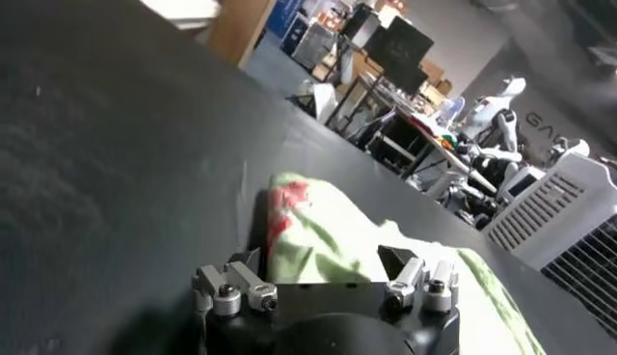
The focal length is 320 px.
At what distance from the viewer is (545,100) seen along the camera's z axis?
6.343 metres

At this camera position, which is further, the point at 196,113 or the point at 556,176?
the point at 556,176

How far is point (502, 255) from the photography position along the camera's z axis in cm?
67.9

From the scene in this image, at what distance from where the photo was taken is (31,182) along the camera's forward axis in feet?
0.555

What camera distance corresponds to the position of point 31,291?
5.42 inches

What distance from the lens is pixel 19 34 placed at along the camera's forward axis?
26.2cm

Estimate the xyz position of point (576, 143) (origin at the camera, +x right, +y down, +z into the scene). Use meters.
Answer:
(1.505, -0.198, 1.766)

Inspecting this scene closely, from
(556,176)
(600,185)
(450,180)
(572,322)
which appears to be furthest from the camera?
(450,180)

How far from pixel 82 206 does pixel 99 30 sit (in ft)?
0.908

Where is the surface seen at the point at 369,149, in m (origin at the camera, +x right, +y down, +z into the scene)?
(0.796, -0.385, 4.151)

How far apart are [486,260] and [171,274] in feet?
1.881

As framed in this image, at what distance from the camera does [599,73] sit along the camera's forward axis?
5.900m

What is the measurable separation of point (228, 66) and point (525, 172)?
6.537ft

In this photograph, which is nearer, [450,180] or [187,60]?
[187,60]

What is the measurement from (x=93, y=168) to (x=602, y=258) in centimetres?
154.9

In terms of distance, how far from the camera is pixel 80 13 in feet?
1.167

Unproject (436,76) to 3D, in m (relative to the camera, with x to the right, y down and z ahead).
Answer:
(2.747, -2.192, 6.802)

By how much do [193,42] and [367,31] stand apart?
264.1 cm

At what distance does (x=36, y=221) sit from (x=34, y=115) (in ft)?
0.291

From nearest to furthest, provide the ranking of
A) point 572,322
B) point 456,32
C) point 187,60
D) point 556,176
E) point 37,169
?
point 37,169 → point 187,60 → point 572,322 → point 556,176 → point 456,32

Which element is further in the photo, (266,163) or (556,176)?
(556,176)

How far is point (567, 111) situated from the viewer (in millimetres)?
6235

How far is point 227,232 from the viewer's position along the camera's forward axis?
0.236 meters
